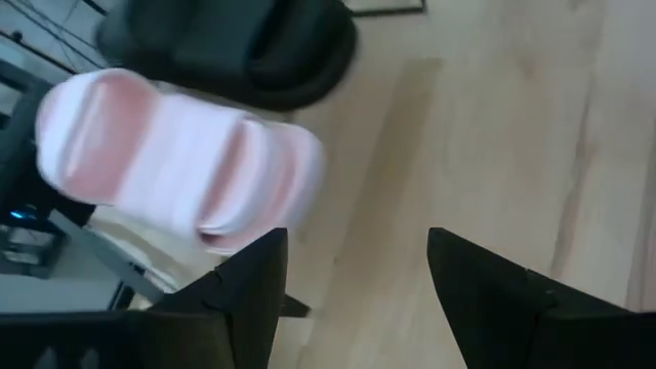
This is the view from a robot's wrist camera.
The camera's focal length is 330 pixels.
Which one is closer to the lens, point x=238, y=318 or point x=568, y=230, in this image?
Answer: Point x=238, y=318.
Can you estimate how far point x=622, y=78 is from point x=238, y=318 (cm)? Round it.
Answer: 37 centimeters.
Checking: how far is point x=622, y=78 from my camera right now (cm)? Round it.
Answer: 29 centimeters.
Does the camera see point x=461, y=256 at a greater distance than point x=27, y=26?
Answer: No.
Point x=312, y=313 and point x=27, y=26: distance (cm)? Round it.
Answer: 235 centimeters.
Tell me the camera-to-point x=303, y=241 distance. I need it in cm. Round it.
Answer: 38 centimeters.
